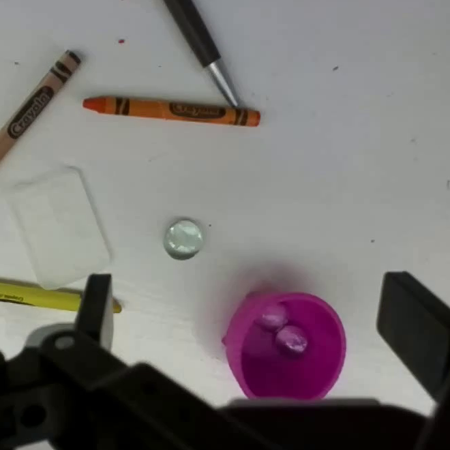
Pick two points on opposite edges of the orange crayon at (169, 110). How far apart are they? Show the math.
Real size ≈ 9.1 cm
Endpoints: (82, 103), (260, 118)
Size in pixels = √((260 - 82)² + (118 - 103)²) = 179 px
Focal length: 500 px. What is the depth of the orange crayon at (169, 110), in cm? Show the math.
Depth = focal length × real size / size in pixels = 500 × 9.1 / 179 = 25.4 cm
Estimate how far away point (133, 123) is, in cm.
25.0
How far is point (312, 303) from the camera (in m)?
0.25
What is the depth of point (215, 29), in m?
0.25
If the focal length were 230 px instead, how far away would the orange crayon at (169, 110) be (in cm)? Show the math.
Depth = focal length × real size / size in pixels = 230 × 9.1 / 179 = 11.7 cm
